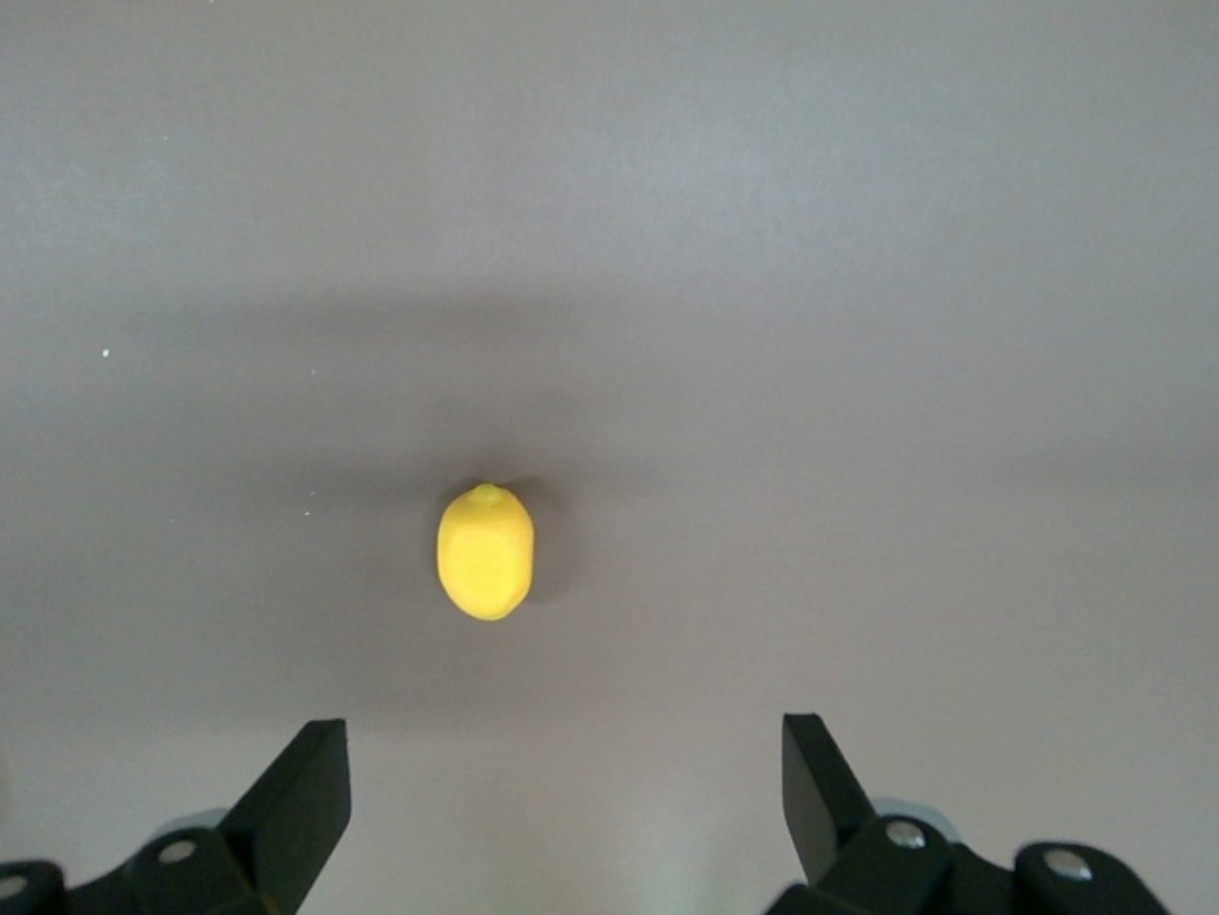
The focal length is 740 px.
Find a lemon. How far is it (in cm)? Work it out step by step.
Position in the image: (486, 549)
Endpoints: (485, 483), (485, 620)
Size in the image = 620 - 483 = 137 px
Actual size ≈ 8.7 cm
Distance = focal length * actual size / size in the image = 740 * 8.7 / 137 = 47.0 cm
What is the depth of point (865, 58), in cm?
42.0
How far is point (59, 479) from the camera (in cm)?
49.4
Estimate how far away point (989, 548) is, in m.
0.509
